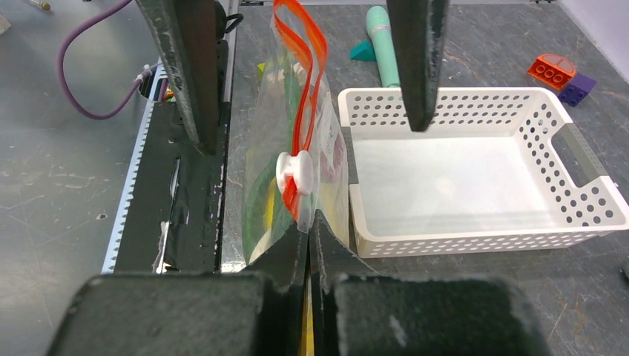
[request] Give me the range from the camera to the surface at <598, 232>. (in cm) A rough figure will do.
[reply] 34cm
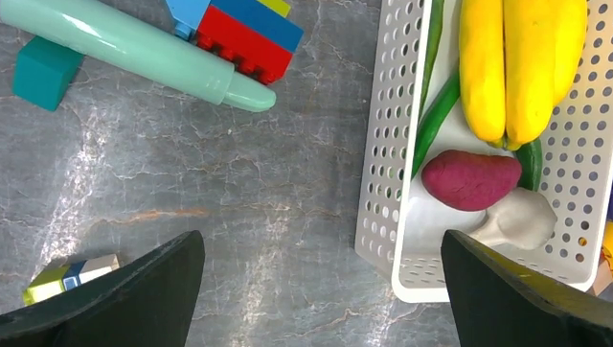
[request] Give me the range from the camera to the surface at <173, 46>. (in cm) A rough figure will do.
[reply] 27cm
